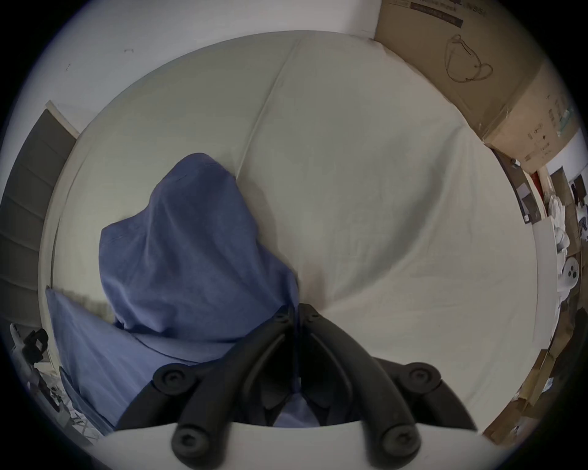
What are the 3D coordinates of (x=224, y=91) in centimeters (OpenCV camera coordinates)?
(-9.4, -19.3, 16.8)

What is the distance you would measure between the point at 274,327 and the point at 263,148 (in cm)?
13.3

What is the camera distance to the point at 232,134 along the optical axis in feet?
0.461

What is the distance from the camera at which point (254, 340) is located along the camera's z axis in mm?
68

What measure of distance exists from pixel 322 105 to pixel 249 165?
0.108 metres

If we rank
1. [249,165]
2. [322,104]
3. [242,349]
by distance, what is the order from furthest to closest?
[322,104]
[249,165]
[242,349]

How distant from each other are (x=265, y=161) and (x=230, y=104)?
110mm

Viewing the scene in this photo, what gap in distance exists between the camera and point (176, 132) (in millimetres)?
149

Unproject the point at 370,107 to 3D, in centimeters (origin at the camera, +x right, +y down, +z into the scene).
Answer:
(8.8, -14.8, 15.4)

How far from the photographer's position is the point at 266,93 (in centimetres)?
16.0

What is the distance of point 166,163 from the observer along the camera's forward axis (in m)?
0.138

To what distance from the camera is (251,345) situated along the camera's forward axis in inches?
2.54

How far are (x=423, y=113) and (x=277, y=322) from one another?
0.285 metres

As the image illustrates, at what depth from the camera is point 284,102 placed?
153mm

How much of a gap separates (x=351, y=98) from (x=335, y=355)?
0.240 meters

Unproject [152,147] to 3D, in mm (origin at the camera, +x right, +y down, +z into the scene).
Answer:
(-170, -107, 146)

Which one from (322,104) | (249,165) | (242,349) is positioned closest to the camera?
(242,349)

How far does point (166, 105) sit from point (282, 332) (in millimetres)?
337

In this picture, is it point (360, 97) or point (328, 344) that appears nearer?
point (328, 344)

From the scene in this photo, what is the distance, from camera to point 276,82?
0.552 ft

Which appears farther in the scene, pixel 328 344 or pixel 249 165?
pixel 249 165

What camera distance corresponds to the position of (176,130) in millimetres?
150

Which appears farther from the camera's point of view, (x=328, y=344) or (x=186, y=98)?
(x=186, y=98)
